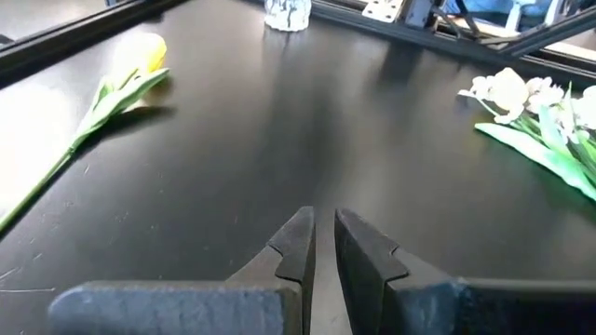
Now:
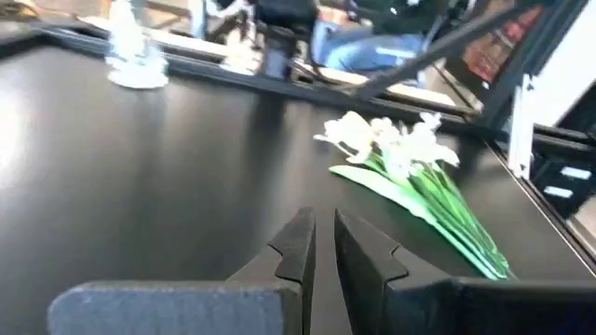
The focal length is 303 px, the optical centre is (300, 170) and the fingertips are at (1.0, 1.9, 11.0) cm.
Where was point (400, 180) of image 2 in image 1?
[557, 145]
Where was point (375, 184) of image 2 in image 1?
[525, 147]
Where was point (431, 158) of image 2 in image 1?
out of view
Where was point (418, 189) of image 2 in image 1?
[578, 157]
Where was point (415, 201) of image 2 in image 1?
[572, 170]
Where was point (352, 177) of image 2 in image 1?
[499, 137]
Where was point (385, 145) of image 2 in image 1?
[542, 107]
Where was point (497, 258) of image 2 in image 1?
out of view
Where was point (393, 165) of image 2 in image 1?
[550, 129]
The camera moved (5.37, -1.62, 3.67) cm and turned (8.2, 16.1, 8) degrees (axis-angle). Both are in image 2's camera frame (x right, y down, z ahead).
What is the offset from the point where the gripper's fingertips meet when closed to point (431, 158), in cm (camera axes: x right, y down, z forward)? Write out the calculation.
Same point in image 1: out of view, so can't triangulate
Depth by eye: about 33.5 cm
Right of the camera = (x - centre x) * depth / focal length = (431 - 300) * 33.5 / 303 = 14.5 cm
Down from the camera = (y - centre y) * depth / focal length = (158 - 170) * 33.5 / 303 = -1.3 cm
From the fingertips = (right, down, depth) - fingertips = (14.5, -1.3, 33.5) - (1.0, 1.9, 11.0) = (13.5, -3.2, 22.5) cm
Would the fingertips close on that exact spot? no
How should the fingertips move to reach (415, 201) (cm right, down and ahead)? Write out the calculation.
Same point in image 1: (572, 170)
Lens distortion: small, but the parallax is too slight for a reliable depth
Depth by eye: about 30.4 cm
Right of the camera: about 11.7 cm
Down from the camera: about 3.1 cm
From the fingertips = (right, down, depth) - fingertips = (11.7, 3.1, 30.4) - (1.0, 1.9, 11.0) = (10.7, 1.2, 19.4) cm
Would the fingertips close on that exact spot? no
